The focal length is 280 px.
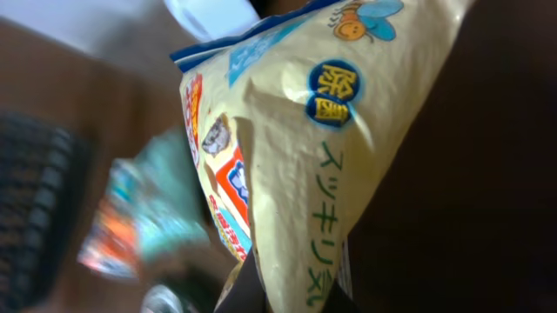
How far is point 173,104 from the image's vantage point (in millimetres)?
371

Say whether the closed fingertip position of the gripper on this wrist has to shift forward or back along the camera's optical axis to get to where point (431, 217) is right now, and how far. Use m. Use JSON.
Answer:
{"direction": "forward", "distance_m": 0.041}

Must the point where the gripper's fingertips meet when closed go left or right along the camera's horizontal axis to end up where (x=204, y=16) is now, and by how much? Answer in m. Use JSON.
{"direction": "left", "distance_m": 0.066}

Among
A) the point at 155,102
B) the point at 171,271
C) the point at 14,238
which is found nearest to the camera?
the point at 171,271

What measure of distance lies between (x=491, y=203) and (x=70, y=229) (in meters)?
0.628

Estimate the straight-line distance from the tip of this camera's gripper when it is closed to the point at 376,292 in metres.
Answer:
0.079

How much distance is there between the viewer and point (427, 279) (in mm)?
130

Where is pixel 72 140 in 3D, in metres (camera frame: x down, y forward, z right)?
(-0.028, 0.518, -0.377)

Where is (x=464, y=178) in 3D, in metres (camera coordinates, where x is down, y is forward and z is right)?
(0.011, 0.130, 0.087)

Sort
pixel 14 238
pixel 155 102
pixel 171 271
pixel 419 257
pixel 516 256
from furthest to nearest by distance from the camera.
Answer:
pixel 14 238 → pixel 155 102 → pixel 171 271 → pixel 419 257 → pixel 516 256

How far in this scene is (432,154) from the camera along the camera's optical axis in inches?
5.59

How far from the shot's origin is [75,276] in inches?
18.31

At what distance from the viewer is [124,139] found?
18.62 inches

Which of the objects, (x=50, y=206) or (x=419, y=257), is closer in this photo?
(x=419, y=257)

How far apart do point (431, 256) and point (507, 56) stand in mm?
100

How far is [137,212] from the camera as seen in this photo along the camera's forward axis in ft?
0.869

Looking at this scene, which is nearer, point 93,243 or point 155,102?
point 93,243

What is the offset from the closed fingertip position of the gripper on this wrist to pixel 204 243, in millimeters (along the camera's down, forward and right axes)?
(44, 156, -64)

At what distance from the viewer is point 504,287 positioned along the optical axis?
0.111 metres

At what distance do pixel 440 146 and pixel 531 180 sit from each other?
3.7cm

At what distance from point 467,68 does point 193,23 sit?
232 mm

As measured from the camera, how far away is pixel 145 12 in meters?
0.553

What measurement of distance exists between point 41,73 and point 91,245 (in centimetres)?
73.4

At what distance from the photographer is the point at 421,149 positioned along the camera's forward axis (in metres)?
0.146

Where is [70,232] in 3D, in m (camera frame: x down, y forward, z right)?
(0.143, 0.517, -0.381)

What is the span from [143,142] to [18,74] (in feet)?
2.028

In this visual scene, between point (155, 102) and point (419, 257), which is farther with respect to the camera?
point (155, 102)
